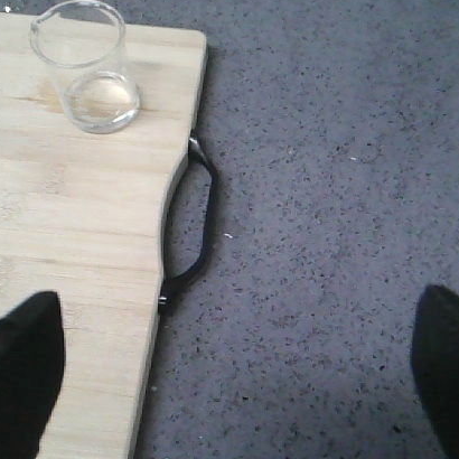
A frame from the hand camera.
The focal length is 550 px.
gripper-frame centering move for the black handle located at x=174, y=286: 36 millimeters left, then 79 millimeters down.
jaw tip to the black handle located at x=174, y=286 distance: 170 millimeters.
